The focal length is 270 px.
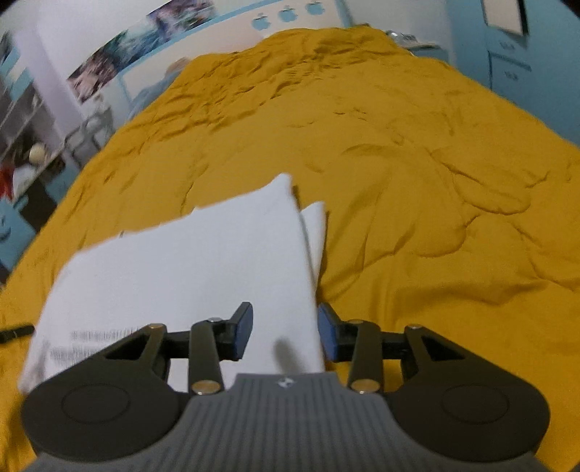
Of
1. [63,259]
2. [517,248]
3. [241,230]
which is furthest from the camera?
[63,259]

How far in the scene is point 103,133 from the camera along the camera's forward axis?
1537 millimetres

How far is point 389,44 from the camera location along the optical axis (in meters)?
0.957

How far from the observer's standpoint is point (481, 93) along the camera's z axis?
0.385 meters

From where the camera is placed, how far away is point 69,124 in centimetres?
146.3

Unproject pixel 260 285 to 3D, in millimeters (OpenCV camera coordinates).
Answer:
(-24, 35, 231)

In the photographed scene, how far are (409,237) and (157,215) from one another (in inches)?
15.33

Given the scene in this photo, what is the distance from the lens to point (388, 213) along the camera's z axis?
241 millimetres

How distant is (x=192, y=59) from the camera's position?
1396mm

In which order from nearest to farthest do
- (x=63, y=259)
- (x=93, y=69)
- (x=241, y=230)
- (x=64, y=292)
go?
(x=241, y=230) < (x=64, y=292) < (x=63, y=259) < (x=93, y=69)

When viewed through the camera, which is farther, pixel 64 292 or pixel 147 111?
pixel 147 111

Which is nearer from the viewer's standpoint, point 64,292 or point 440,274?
point 440,274

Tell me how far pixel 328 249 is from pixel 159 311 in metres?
0.183

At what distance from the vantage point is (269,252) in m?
0.253

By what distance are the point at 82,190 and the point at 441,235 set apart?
1105 mm

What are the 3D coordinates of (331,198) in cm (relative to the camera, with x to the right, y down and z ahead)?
(4.7, -4.8, 28.3)

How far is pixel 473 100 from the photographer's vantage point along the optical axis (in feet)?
1.197

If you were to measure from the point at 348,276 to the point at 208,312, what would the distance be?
125mm

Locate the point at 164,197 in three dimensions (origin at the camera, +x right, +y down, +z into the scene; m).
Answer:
(-0.229, -0.087, 0.464)

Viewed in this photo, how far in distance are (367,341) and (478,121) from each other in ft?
1.366

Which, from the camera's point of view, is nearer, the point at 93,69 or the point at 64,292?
the point at 64,292

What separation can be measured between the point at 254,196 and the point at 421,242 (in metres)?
0.206

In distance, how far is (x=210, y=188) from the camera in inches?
16.11
